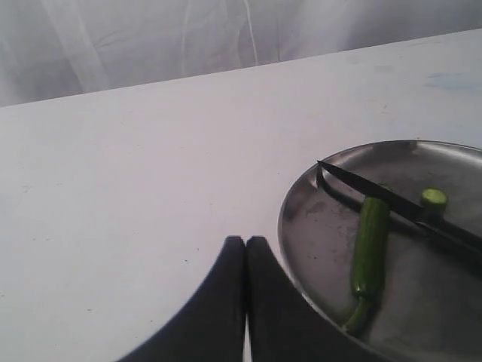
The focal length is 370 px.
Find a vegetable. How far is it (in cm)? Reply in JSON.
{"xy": [367, 277], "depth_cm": 26.2}
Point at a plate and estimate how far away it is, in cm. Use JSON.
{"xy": [427, 320], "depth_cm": 25.3}
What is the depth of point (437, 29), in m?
0.73
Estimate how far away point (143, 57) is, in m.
0.69
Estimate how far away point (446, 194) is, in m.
0.35
